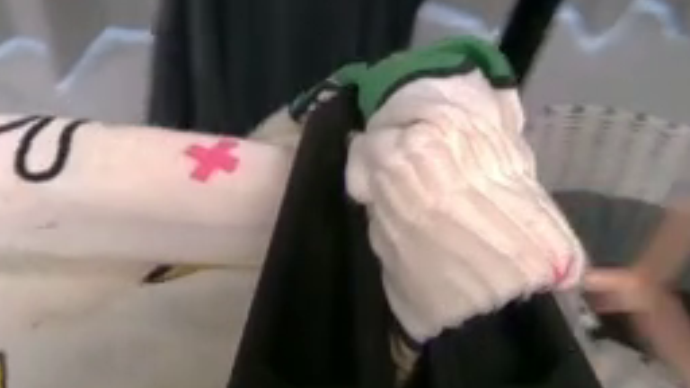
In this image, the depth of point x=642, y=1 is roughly 175.2 cm.
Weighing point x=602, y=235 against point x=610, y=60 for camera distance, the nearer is point x=602, y=235.
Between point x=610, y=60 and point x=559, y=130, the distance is 76.3 cm.
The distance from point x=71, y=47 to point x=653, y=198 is 96.7 cm.
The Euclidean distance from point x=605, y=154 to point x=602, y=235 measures 15.8 cm.
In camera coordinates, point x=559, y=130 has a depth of 102.1 cm.
